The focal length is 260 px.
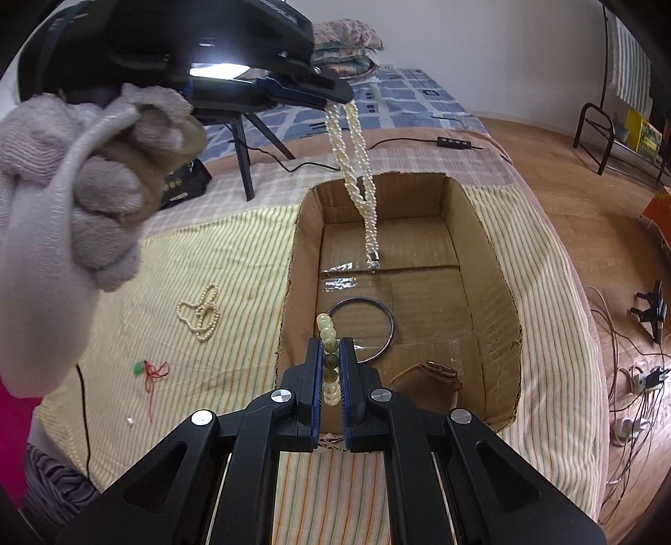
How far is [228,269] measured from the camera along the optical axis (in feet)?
1.052

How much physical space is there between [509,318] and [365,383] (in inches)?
5.72

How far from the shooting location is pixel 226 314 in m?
0.278

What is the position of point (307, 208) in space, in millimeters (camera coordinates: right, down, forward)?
(-25, -75, 269)

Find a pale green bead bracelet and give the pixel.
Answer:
[328, 336]

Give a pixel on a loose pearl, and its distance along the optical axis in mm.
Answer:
(130,421), 209 mm

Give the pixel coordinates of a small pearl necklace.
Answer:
[201, 312]

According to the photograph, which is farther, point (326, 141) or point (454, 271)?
point (326, 141)

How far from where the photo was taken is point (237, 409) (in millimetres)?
213

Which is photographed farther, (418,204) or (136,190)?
(418,204)

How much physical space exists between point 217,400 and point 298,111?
841 mm

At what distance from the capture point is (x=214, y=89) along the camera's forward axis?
0.342ft

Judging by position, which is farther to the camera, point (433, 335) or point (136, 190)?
point (433, 335)

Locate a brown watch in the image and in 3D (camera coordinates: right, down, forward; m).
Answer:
(432, 371), at (0.077, 0.070, 0.174)

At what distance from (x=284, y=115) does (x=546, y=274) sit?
0.818 metres

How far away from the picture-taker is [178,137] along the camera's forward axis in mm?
70

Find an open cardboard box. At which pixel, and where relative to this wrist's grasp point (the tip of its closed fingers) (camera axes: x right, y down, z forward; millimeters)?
(499,302), offset (134, -18, 45)

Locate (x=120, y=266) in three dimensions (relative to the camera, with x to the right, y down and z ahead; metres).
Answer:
(-0.074, -0.004, 0.069)

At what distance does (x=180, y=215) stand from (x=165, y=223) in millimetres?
41

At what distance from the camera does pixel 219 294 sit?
299 millimetres

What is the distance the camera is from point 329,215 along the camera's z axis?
31.1cm

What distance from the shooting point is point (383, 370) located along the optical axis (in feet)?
0.673

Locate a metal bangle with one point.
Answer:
(392, 325)
